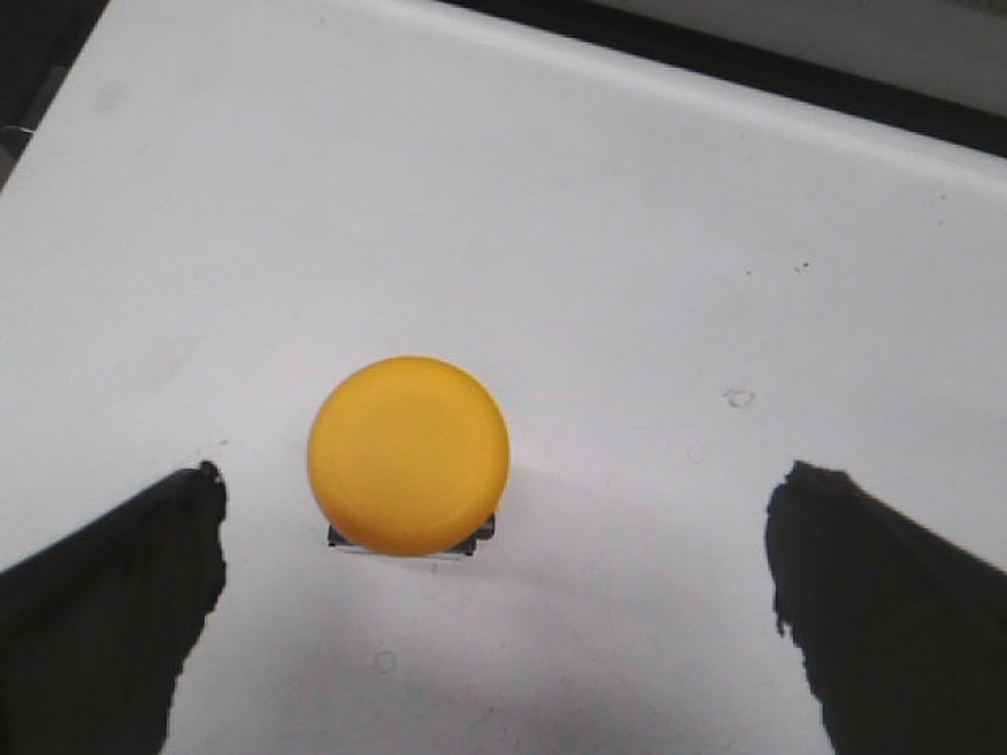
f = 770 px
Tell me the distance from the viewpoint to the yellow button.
145 millimeters

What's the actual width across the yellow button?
38 millimeters

